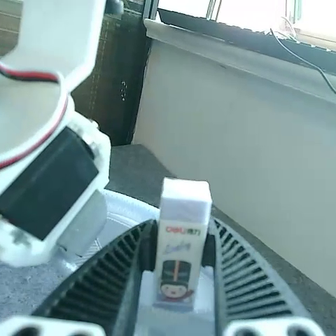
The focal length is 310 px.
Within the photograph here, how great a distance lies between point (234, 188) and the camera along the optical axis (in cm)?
52.8

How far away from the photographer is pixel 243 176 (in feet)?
1.675

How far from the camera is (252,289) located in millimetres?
87

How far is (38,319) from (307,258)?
444 mm

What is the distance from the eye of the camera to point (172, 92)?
24.47 inches

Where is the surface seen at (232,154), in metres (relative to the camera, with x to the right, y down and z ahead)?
(0.108, -0.023, 0.522)

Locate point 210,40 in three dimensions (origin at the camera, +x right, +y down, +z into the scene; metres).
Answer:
(0.067, -0.202, 0.498)

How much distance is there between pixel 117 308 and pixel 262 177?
431mm

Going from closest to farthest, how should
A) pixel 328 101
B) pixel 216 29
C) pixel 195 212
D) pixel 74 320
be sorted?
pixel 74 320 < pixel 195 212 < pixel 328 101 < pixel 216 29

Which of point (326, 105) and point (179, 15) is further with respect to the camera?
point (179, 15)

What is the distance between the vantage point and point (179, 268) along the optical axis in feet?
0.374

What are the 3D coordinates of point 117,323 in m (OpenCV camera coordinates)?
(-0.012, 0.038, 0.079)

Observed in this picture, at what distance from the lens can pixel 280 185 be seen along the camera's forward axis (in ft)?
1.513

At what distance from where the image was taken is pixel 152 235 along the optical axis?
11.4 centimetres

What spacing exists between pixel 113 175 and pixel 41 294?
270 mm

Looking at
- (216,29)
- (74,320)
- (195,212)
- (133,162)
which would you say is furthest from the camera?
(133,162)

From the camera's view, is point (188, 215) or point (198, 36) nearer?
point (188, 215)

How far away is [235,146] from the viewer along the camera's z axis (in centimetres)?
51.6

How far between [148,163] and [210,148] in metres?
0.145

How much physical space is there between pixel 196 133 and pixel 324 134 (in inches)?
9.36

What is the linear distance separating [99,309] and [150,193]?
1.516 feet

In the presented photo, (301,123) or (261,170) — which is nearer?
(301,123)

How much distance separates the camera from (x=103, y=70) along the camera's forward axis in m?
0.656
